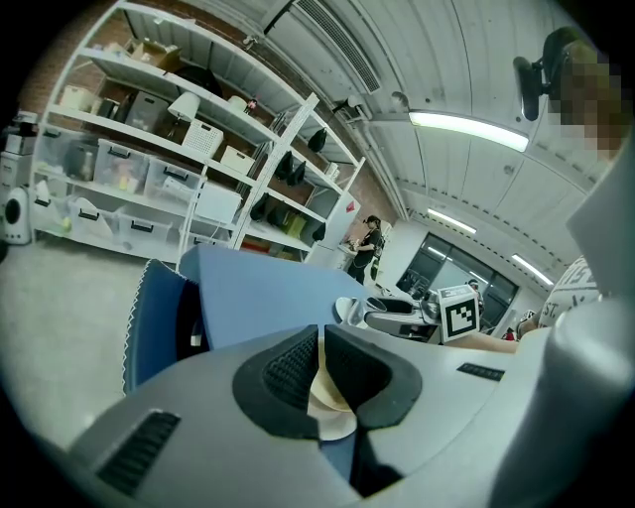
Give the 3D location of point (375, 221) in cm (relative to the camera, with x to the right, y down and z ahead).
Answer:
(99.2, -51.3, 245.4)

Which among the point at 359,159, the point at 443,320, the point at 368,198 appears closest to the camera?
the point at 443,320

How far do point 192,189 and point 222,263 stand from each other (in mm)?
832

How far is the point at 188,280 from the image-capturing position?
10.61 inches

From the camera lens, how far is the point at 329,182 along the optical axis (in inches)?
62.76

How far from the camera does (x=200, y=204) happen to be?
88.5 centimetres

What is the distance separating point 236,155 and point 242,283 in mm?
1097

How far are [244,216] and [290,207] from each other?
3.205 ft

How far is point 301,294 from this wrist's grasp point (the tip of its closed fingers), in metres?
0.326

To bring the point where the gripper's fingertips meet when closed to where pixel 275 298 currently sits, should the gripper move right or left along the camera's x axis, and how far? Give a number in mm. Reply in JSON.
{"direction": "left", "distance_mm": 110}

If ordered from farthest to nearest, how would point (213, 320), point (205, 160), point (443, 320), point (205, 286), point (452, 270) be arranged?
point (452, 270) → point (205, 160) → point (205, 286) → point (213, 320) → point (443, 320)

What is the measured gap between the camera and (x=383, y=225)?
400.3cm

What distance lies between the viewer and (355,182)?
272.7 cm

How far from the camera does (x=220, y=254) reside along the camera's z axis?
0.371m

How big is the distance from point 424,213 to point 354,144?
330.5 centimetres

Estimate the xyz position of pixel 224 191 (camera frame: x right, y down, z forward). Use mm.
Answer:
(-677, -435, 949)

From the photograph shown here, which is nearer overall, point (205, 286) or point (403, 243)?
point (205, 286)

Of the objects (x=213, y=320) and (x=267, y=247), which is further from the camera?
(x=267, y=247)

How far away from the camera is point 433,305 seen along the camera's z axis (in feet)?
0.705

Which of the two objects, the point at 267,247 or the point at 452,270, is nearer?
the point at 267,247

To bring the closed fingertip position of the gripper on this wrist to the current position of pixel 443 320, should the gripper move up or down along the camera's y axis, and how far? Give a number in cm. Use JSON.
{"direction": "down", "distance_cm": 4.9}

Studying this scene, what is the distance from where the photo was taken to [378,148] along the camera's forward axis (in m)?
2.024

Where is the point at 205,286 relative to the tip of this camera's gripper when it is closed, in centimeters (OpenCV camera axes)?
(-22.5, 1.4, 13.8)

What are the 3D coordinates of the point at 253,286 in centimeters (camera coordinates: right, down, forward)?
(-15.5, 8.4, 34.0)

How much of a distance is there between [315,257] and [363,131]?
79.83 inches

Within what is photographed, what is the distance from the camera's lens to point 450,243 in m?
3.771

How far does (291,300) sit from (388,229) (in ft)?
14.048
